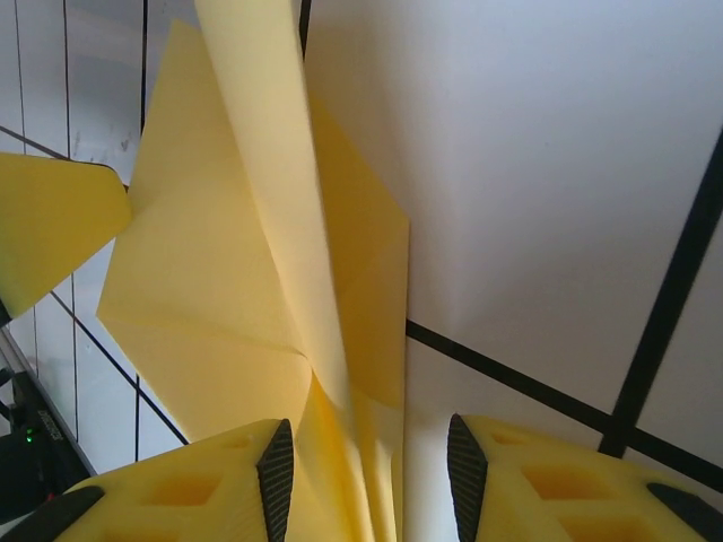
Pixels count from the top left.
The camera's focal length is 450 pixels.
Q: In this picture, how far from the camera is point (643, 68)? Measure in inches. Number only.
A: 2.8
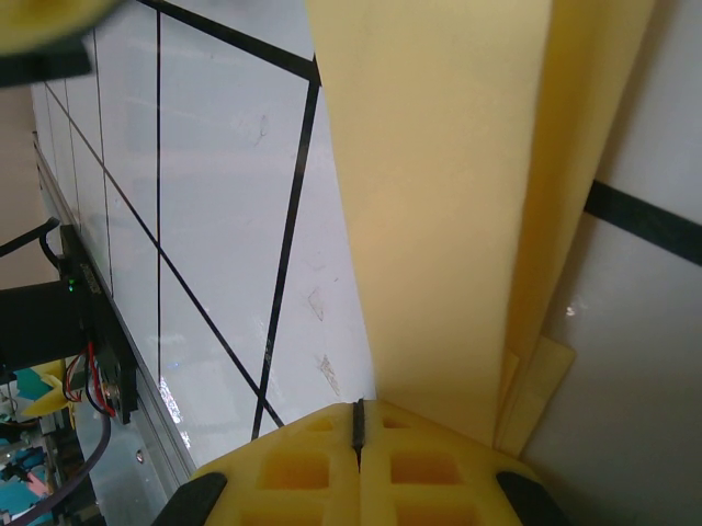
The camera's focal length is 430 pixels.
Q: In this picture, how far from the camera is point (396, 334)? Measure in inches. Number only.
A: 3.2
